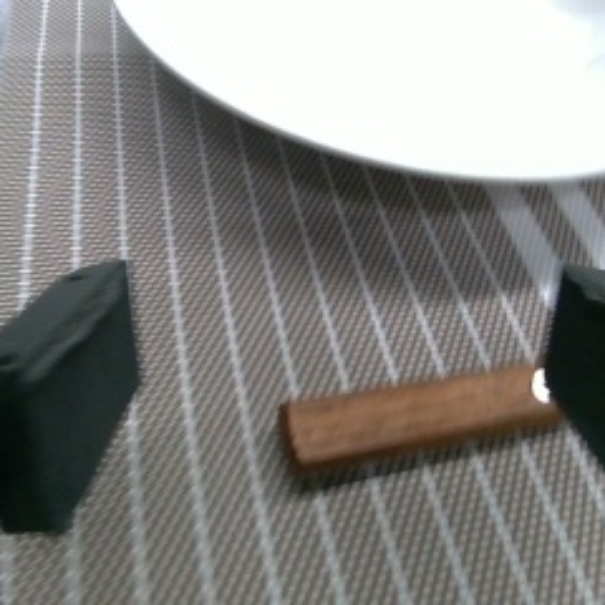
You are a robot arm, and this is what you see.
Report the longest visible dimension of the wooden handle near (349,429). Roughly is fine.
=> 6cm
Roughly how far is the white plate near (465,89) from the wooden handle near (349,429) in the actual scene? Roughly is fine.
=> 14cm
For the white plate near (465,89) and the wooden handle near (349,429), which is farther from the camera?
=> the white plate
